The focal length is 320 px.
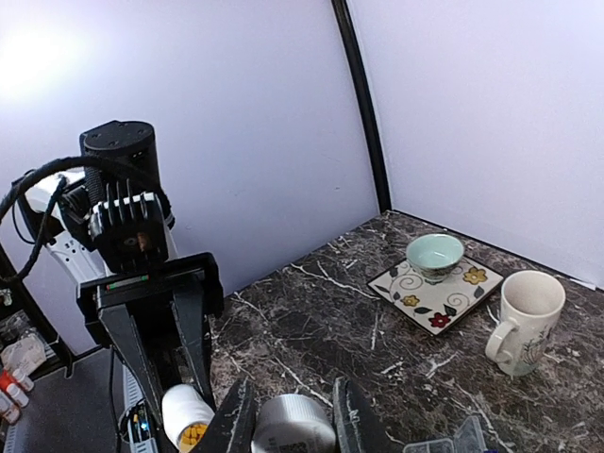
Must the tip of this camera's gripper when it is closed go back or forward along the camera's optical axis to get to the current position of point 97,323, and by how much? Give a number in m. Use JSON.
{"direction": "forward", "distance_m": 0.088}

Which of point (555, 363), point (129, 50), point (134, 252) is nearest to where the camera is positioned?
point (134, 252)

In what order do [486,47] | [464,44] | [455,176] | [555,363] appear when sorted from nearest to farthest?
[555,363] < [486,47] < [464,44] < [455,176]

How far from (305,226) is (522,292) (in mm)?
601

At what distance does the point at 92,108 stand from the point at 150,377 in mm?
626

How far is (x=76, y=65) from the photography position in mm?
514

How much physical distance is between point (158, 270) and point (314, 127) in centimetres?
70.8

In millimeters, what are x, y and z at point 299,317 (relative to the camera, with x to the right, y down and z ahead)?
(13, 183, 639)

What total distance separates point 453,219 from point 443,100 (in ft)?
1.00

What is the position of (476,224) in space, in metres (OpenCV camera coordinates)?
(0.447, -0.008, 0.706)

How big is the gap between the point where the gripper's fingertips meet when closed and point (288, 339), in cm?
52.4

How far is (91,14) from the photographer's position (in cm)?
49.1

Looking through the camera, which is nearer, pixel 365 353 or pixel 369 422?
pixel 369 422

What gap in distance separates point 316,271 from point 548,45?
69.1 centimetres

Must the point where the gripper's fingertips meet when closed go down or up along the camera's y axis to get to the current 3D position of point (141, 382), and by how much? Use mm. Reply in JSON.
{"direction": "down", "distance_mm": 35}

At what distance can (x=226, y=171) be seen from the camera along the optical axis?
0.74 metres

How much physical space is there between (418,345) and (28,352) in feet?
3.17

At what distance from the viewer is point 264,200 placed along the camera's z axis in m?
0.81

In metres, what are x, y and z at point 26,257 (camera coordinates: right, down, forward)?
(-0.612, 0.069, 0.567)

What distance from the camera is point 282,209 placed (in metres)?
0.84

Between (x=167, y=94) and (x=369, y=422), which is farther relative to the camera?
(x=167, y=94)

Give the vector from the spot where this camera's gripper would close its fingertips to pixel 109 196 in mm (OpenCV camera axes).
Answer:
(-83, -66, 36)

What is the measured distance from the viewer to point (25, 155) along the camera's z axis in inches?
20.04

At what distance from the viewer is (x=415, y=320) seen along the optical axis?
0.52 m

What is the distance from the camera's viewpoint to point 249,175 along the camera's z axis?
0.78m

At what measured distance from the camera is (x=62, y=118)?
1.745 feet

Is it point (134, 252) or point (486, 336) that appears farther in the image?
point (486, 336)
